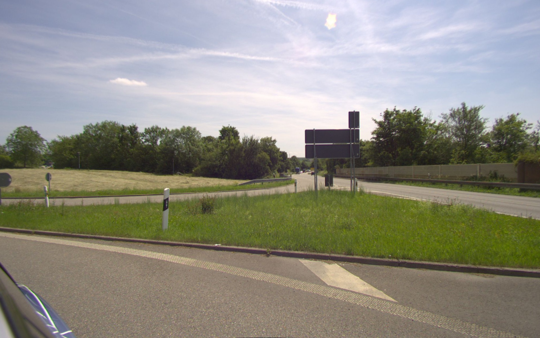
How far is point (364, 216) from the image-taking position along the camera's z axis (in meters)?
7.55

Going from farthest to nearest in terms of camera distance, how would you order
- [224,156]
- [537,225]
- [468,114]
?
[224,156] > [468,114] > [537,225]

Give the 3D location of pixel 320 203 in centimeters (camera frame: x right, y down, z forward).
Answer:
(210, 132, 1085)

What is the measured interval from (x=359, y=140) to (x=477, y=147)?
27.3 metres

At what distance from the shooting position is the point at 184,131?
57.9 meters

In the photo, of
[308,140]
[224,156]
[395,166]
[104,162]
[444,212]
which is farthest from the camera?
[104,162]

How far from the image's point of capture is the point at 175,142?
189 ft

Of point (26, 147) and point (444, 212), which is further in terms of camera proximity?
point (26, 147)

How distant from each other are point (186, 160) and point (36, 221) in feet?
169

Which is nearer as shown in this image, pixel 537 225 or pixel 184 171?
pixel 537 225

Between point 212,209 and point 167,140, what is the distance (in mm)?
59044

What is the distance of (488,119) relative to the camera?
34.2m

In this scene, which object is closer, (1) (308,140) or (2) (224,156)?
(1) (308,140)

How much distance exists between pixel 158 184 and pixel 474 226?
31.8 metres

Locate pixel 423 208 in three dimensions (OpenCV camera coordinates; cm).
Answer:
(489, 121, 872)

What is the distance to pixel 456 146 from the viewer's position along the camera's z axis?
35989mm

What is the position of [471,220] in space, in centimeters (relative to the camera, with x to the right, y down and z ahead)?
(491, 121, 670)

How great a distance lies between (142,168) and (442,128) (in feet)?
184

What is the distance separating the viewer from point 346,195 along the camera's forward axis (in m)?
12.8

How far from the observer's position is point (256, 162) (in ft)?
159

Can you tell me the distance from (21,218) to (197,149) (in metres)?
48.0

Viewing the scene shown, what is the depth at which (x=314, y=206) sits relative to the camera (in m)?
10.3

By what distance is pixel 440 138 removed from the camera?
42.8 m
